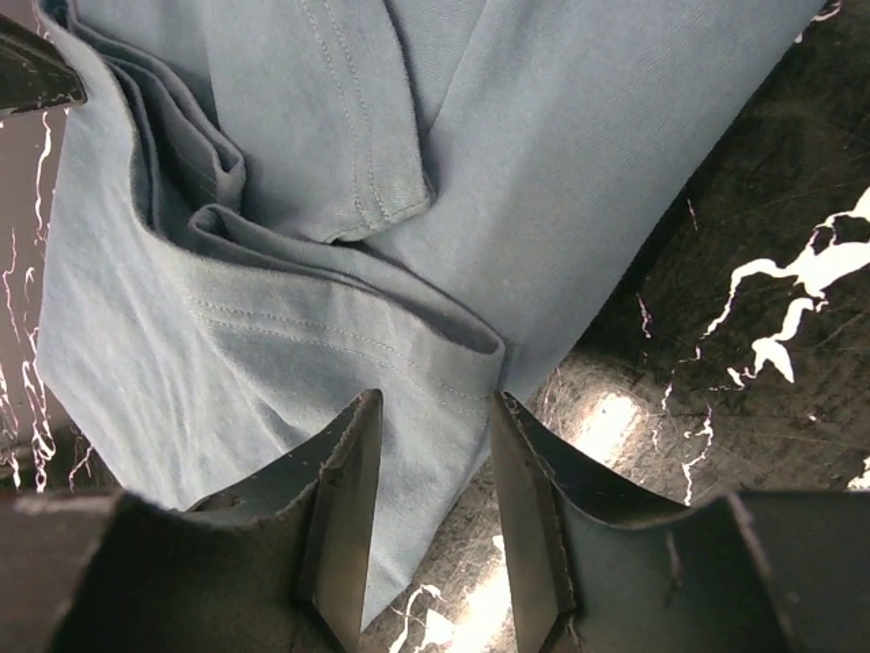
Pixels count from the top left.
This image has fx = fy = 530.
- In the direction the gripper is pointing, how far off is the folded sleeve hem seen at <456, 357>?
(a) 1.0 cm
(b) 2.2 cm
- (a) 1.0 cm
